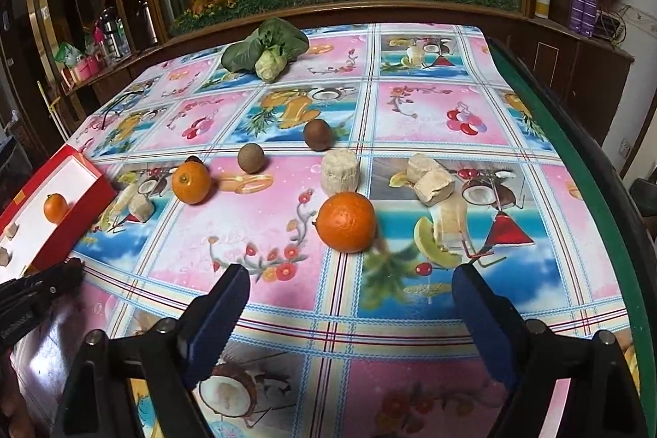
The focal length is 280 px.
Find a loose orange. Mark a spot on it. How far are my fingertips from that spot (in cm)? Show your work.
Where the fingertips would meet: at (351, 270), depth ≈ 12.9 cm
Loose orange: at (347, 221), depth ≈ 14.4 cm
Ahead = object depth − fingertip depth = 14.4 − 12.9 = 1.5 cm
Right of the fingertips ≈ -0.2 cm
Down from the fingertips ≈ -2.2 cm
Distance = √(ahead² + right² + down²) = √(1.5² + (-0.2)² + (-2.2)²) = 2.7 cm
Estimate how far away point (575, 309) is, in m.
0.113
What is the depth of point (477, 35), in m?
0.381
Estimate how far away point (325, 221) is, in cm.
14.8
